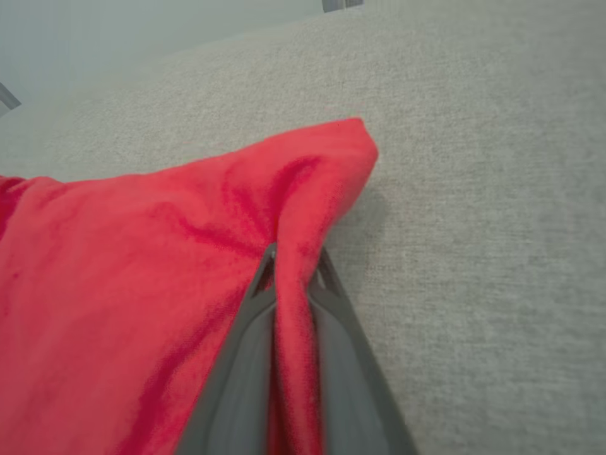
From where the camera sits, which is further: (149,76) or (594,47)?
(149,76)

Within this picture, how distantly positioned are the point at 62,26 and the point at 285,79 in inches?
31.70

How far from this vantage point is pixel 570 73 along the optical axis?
148 mm

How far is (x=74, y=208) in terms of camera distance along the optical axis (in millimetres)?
131

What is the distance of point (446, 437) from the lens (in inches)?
3.43

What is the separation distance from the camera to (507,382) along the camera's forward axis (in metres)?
0.090

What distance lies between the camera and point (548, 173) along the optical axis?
0.398ft

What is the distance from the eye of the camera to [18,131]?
0.334 metres

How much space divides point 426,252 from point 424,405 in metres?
0.050

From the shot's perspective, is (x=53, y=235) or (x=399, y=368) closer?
(x=399, y=368)

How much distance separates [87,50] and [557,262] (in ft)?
3.175

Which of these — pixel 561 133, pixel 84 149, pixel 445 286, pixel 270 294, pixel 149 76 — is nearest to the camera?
pixel 270 294

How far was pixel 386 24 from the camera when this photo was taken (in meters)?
0.228

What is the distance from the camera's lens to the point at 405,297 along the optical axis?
0.109 meters

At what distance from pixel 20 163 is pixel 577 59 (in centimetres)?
41.4

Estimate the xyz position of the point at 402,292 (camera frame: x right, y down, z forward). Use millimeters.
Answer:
(34, 23, 111)

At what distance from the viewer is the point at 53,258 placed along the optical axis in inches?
4.80

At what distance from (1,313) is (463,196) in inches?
7.55

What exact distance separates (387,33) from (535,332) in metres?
0.207

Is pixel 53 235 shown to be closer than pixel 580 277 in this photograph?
No

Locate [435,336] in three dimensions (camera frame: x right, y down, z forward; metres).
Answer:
(0.042, 0.034, 0.101)

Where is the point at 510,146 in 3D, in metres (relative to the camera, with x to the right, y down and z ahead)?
(0.086, -0.033, 0.132)

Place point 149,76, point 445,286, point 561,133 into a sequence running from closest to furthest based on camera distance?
point 445,286 < point 561,133 < point 149,76
